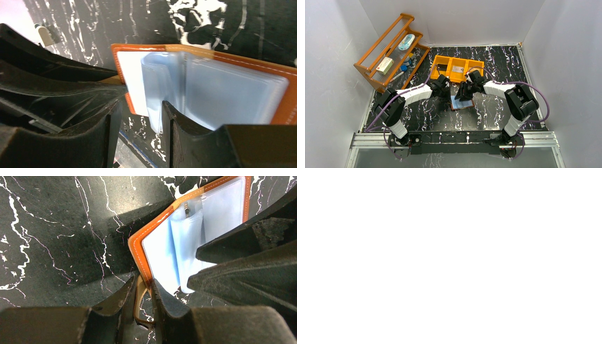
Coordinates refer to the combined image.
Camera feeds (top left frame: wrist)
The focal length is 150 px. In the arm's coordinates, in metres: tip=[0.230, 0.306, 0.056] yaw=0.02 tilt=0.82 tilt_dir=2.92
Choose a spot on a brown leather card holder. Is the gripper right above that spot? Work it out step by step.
Brown leather card holder: at (245, 63)
Going straight down, the gripper lands at: (152, 95)
Gap right in the image ≈ 0.063 m
Gap up in the image ≈ 0.059 m
Image right, in the arm's axes = (cos(yaw), sin(yaw)) = (cos(0.02), sin(0.02)) = (1.000, 0.020)
Image up, in the arm's axes = (-sin(yaw), cos(yaw)) = (-0.020, 1.000)
Move = gap right × image right + gap up × image up = 0.063 × (1.000, 0.020) + 0.059 × (-0.020, 1.000) = (0.062, 0.060) m
New position = tip + move = (0.230, 0.306) + (0.062, 0.060) = (0.292, 0.366) m
Distance to move = √(0.062² + 0.060²) = 0.086 m
Lined up (within 0.02 m)? 0.086 ≥ 0.02, so no
